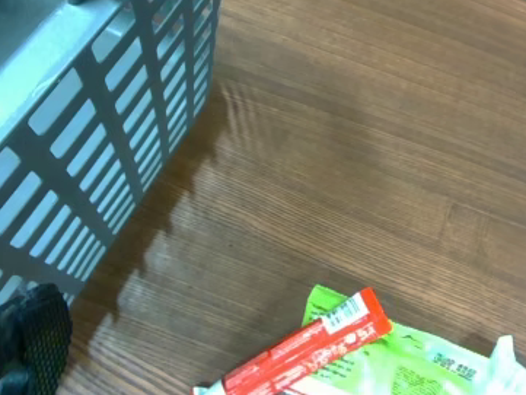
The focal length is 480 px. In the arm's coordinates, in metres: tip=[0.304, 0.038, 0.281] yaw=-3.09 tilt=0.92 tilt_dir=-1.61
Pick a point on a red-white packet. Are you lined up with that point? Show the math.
Red-white packet: at (353, 325)
Going straight down, the gripper lands at: (256, 357)
Gap right in the image ≈ 0.067 m
Gap up in the image ≈ 0.021 m
Image right, in the arm's axes = (cos(yaw), sin(yaw)) = (cos(-3.09), sin(-3.09)) = (-0.999, -0.052)
Image up, in the arm's axes = (-sin(yaw), cos(yaw)) = (0.052, -0.999)
Move = gap right × image right + gap up × image up = 0.067 × (-0.999, -0.052) + 0.021 × (0.052, -0.999) = (-0.066, -0.024) m
Target = tip + move = (0.304, 0.038) + (-0.066, -0.024) = (0.238, 0.014) m
Length of the move = √((-0.066)² + (-0.024)²) = 0.070 m
Lined up (within 0.02 m)? 0.070 ≥ 0.02, so no
